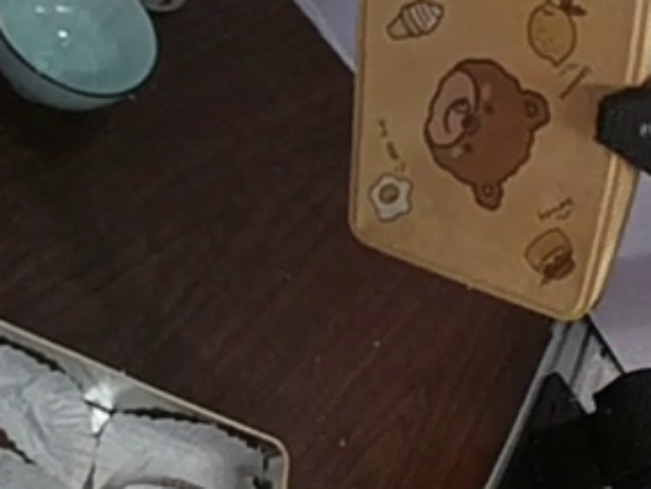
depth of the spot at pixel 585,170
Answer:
Close to 10.2 in.
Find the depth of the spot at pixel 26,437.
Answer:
13.6 in, roughly.
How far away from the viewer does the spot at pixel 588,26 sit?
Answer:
Estimated at 9.6 in.
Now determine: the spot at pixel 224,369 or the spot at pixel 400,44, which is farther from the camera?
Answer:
the spot at pixel 224,369
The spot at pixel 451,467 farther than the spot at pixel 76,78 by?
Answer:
3.8 in behind.
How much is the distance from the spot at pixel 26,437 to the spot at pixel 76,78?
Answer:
The distance is about 9.0 in.
